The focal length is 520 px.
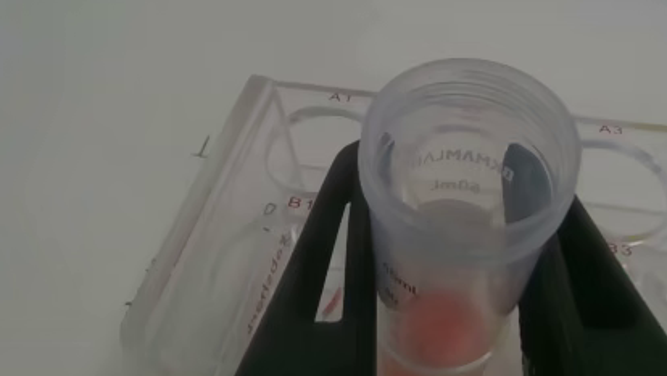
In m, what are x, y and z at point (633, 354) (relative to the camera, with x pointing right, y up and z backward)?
(0.043, -0.024, -0.070)

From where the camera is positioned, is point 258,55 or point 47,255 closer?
point 47,255

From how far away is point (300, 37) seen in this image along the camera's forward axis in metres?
0.284

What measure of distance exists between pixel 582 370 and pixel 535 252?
23 mm

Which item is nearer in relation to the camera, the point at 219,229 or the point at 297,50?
the point at 219,229

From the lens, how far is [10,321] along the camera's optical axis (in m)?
0.209

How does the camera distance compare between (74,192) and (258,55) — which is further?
(258,55)

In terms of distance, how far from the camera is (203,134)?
252 mm

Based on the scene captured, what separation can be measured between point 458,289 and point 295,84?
7.48 inches

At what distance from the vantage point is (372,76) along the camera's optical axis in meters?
0.259

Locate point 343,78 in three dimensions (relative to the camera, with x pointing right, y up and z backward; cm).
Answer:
(0.6, 5.5, -26.2)

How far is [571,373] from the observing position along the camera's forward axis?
0.228 feet

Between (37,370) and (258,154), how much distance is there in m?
0.114

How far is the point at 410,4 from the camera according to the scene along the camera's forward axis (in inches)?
11.40

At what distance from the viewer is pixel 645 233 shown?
181 mm

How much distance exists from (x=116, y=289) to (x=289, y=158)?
85 millimetres

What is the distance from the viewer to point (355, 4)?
11.60 inches
